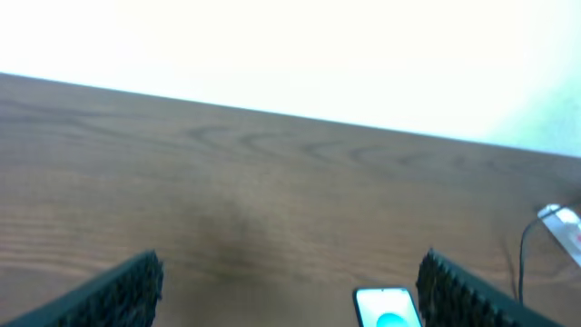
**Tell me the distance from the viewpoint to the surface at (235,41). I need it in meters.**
roughly 0.494 m

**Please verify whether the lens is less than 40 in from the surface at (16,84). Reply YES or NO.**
YES

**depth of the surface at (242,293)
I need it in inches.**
roughly 12.9 in

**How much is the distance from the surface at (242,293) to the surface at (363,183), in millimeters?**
roughly 275 mm

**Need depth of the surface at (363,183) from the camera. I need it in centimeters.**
roughly 50.7 cm

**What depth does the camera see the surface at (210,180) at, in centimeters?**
roughly 43.3 cm

